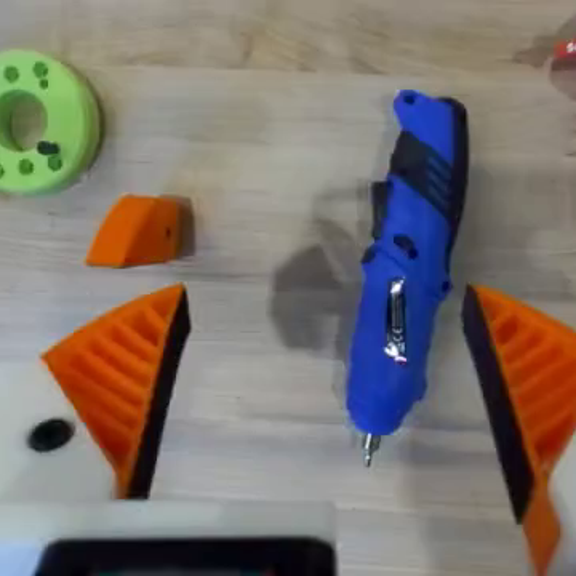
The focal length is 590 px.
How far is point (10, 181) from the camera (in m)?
0.37
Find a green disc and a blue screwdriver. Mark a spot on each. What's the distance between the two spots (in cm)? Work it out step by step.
Green disc: at (20, 77), depth ≈ 36.1 cm
Blue screwdriver: at (418, 199), depth ≈ 33.6 cm
Gap in the image plane ≈ 25.4 cm
Depth gap = 36.1 − 33.6 = 2.5 cm
Total distance = √(gap in the image plane² + depth gap²) = √(25.4² + 2.5²) = 25.5 cm
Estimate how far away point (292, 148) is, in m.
0.38
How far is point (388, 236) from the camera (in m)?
0.34
